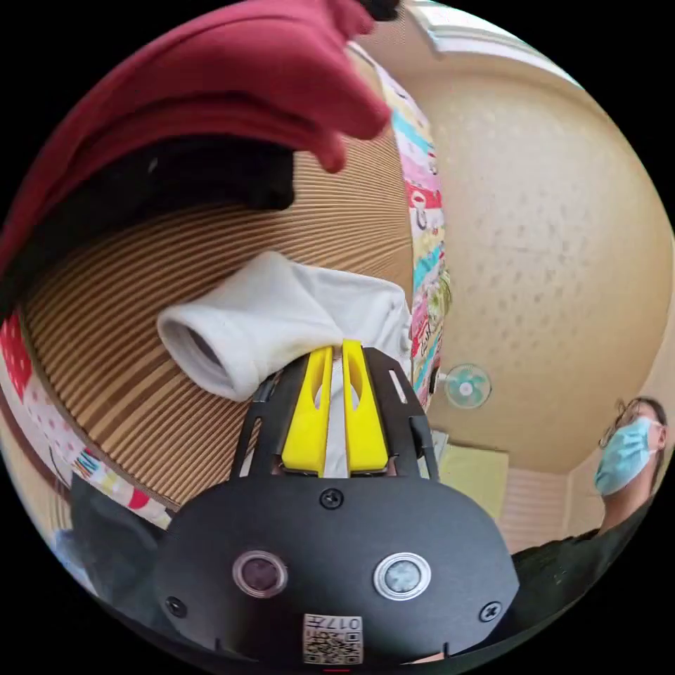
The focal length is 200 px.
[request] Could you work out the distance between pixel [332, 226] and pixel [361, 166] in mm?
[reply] 205 mm
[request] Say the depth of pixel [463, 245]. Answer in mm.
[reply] 1169 mm
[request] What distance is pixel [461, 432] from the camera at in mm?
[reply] 2163 mm
